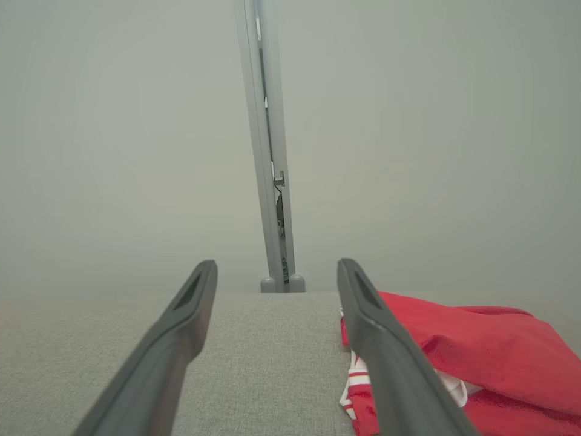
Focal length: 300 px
Guess how far the spot at [303, 111] is from the lens. ~62.2 cm
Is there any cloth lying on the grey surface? Yes, a piece of cloth is lying on the right side of the surface.
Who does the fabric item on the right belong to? The photo can't show who owns it, so I can't tell.
I'd like the distance from the camera to the spot at [361, 146]. ~63.3 cm
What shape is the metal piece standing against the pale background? It is long, narrow and straight, like an upright post with a slot down its middle.
please estimate depth for the folded garment at [491, 357] ~23.5 cm
Camera distance of the spot at [184, 200]? ~68.9 cm
